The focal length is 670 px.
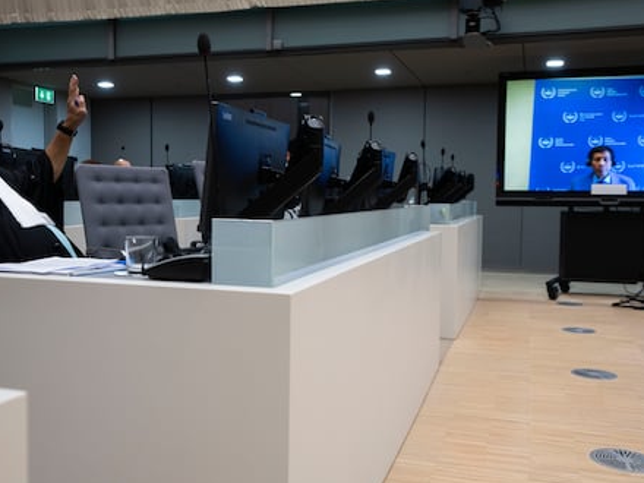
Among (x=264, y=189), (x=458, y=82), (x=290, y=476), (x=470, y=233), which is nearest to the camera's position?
(x=290, y=476)

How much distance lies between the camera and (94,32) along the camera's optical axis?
21.9ft

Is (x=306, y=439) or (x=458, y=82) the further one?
(x=458, y=82)

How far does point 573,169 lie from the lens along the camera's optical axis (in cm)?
566

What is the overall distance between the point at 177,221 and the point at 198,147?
4867 mm

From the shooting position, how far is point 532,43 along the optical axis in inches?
224

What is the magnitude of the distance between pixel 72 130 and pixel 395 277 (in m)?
1.38

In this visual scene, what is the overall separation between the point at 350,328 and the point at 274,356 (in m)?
0.41

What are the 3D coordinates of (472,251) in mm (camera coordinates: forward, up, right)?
(5311, -75, 1190)

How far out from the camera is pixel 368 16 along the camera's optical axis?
19.4ft

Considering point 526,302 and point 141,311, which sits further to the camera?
point 526,302

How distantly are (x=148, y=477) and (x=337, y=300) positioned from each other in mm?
544

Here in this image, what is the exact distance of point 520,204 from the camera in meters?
5.79

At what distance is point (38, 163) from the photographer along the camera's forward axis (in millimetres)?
2637

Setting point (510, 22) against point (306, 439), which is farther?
point (510, 22)

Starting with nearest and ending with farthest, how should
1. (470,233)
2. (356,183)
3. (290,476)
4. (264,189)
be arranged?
(290,476)
(264,189)
(356,183)
(470,233)

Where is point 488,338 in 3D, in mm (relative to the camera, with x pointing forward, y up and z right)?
(4233, -614, 1048)

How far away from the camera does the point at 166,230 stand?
10.8ft

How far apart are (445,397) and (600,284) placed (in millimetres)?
4506

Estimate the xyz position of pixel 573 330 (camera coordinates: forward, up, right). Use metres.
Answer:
(4.53, -0.60, 1.69)

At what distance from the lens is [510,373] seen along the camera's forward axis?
11.2 feet

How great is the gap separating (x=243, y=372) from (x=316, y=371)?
179 millimetres

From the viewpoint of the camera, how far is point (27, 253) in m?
2.04
